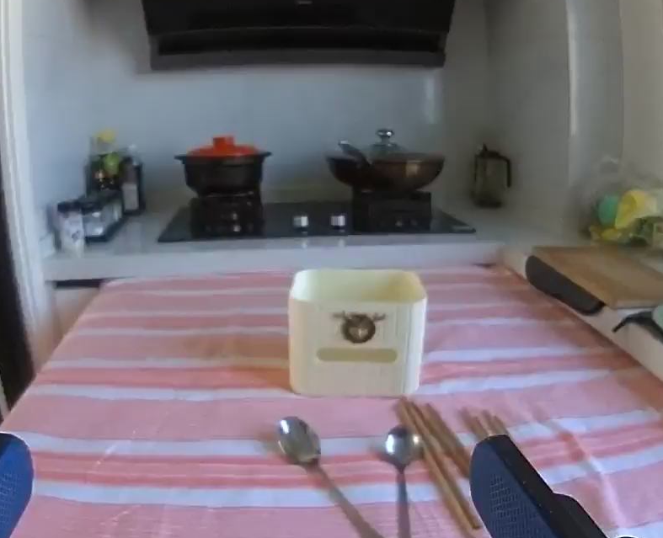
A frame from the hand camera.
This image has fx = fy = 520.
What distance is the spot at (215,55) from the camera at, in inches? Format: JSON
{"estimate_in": 55.0}
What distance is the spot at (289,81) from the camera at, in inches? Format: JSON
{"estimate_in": 60.7}
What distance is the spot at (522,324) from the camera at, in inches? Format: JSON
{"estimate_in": 33.0}
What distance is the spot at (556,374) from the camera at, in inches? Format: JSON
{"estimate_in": 26.7}
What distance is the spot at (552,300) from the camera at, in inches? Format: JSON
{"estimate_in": 37.6}
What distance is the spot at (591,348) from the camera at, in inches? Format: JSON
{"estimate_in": 29.6}
